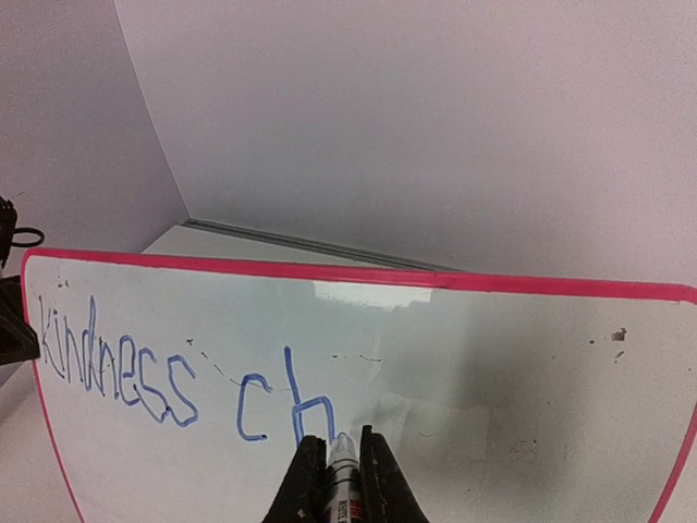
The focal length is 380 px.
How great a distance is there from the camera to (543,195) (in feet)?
1.36

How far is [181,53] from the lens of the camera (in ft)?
1.86

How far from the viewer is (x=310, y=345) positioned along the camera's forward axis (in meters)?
0.16

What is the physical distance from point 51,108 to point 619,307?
81.6 centimetres

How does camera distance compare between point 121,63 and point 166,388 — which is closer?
point 166,388

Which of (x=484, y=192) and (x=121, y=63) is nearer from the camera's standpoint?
(x=484, y=192)

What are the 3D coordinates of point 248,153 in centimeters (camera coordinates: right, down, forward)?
(-16.5, -19.8, 64.4)

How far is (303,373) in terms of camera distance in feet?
0.53

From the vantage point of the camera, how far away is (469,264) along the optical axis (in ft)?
1.78

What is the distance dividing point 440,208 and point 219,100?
419 millimetres

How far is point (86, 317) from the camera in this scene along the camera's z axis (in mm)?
203

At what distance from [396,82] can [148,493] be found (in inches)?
19.19

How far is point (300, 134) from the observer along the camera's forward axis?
56.0cm

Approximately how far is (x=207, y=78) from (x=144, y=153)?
0.26 meters

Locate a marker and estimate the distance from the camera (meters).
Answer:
(343, 478), 0.070 meters

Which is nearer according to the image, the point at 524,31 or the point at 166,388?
the point at 166,388

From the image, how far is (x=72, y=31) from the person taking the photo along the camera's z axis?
494 mm

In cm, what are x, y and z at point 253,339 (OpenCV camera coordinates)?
(-4.0, 3.5, 16.7)
